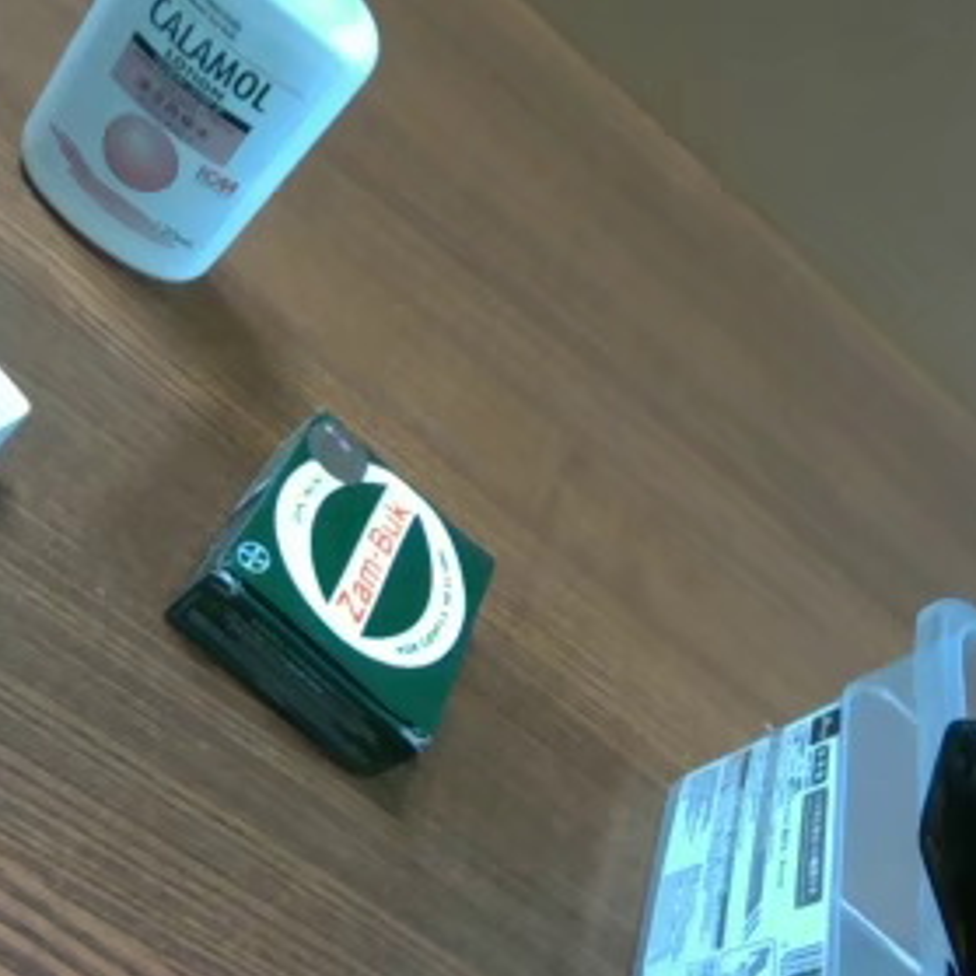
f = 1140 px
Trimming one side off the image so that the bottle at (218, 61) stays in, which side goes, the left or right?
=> Right.
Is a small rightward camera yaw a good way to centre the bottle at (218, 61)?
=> No.
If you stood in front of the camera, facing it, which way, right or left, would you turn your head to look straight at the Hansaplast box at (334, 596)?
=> Right.
